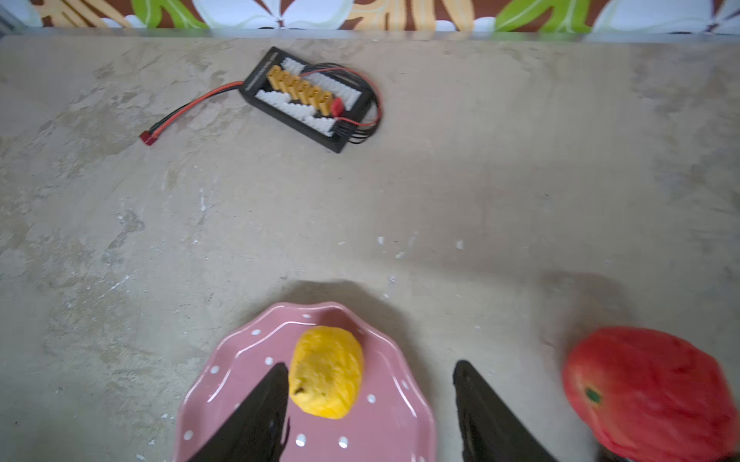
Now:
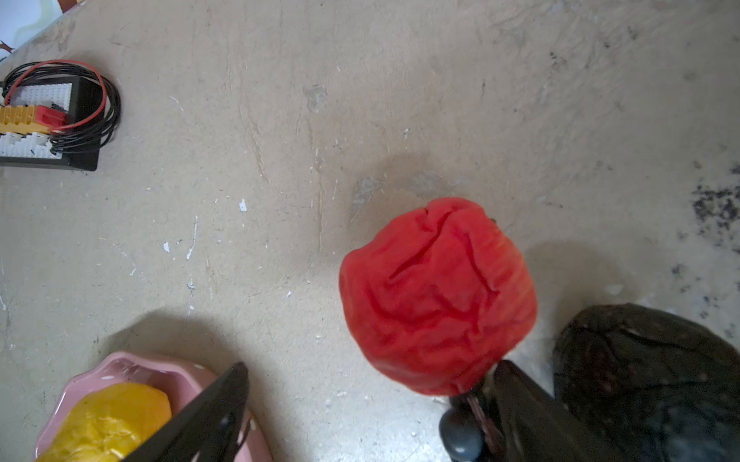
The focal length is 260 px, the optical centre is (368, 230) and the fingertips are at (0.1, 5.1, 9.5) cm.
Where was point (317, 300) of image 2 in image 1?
[500, 345]
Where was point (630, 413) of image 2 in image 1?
out of view
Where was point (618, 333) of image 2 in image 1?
out of view
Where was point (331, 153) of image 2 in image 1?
[545, 246]
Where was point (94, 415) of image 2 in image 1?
[343, 347]
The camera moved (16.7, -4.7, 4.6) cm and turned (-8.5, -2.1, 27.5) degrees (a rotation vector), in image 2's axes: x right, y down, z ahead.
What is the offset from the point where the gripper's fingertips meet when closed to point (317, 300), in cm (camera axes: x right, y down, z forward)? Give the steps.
Same point in image 1: (500, 345)
Lens distortion: small
Without the rotation = (500, 345) rotated by (8.5, 2.1, -27.5) degrees = (536, 231)
Shift in x = 536 - 317 = 219 px
Pixels from centre = 536 - 368 = 168 px
Depth = (focal length · move right - pixels from centre · move ahead) / shift = (260 · 16.7 - 168 · 4.6) / 219 = (4342 - 772.8) / 219 = 3569.2 / 219 = 16.3 cm
Right of the camera ≈ -3.2 cm
Down from the camera ≈ 4.1 cm
Offset = (right, down, depth) - fingertips = (-3.2, 4.1, 16.3) - (0.1, 5.1, 9.5) = (-3.3, -1.0, 6.8) cm
If I closed now, would that point be between the fingertips? no
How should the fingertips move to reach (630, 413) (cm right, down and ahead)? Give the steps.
Same point in image 1: out of view, so can't triangulate
Depth ≈ 8.4 cm
Right of the camera ≈ 8.6 cm
Down from the camera ≈ 5.6 cm
Offset = (right, down, depth) - fingertips = (8.6, 5.6, 8.4) - (0.1, 5.1, 9.5) = (8.5, 0.5, -1.1) cm
If I closed now, would that point be between the fingertips? no
